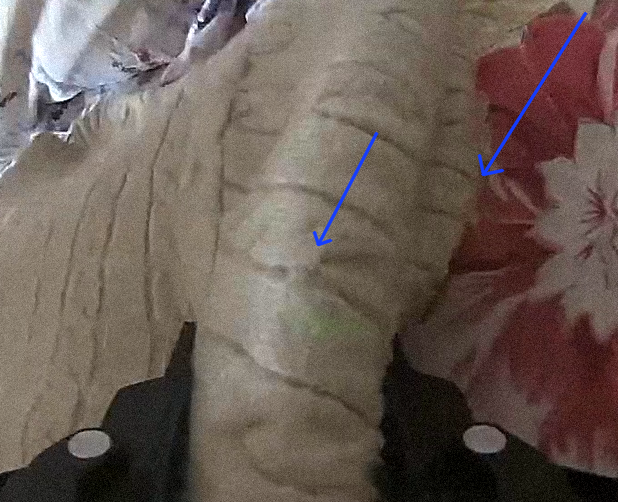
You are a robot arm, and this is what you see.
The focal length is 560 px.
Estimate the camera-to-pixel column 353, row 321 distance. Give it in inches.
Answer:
3.8 inches
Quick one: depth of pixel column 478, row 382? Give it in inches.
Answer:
4.6 inches
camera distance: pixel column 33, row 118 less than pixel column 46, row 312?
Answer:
no
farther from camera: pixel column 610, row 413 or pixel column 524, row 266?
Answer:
pixel column 524, row 266
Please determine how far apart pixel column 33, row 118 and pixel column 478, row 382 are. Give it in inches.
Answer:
12.0 inches
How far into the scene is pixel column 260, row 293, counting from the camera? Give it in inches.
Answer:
4.0 inches
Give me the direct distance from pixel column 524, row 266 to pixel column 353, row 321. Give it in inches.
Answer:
1.8 inches
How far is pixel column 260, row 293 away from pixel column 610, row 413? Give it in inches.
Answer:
2.9 inches
